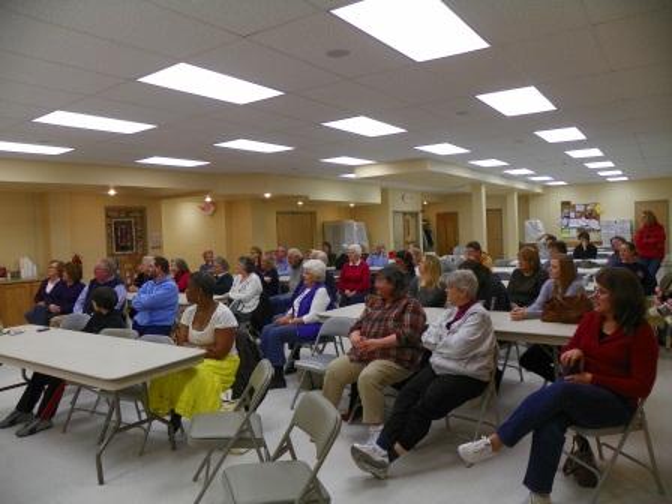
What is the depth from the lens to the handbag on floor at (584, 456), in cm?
279.5
